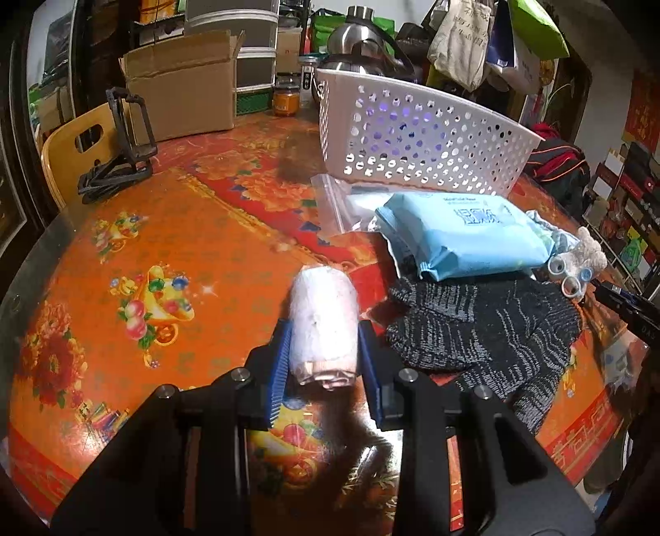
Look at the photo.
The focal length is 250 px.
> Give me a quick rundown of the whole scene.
A two-jawed black gripper is positioned around a pale rolled cloth on a table with a bright floral cover. Dark knitted gloves, a soft plastic packet and a perforated basket sit to the right, with a cardboard box and a chair further back. The room behind is cluttered with bags and shelves.
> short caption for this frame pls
Gripper over a cluttered patterned table
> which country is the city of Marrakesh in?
Morocco
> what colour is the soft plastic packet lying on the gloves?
It's light blue.
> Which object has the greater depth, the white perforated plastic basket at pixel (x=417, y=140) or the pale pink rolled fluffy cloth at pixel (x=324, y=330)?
the white perforated plastic basket
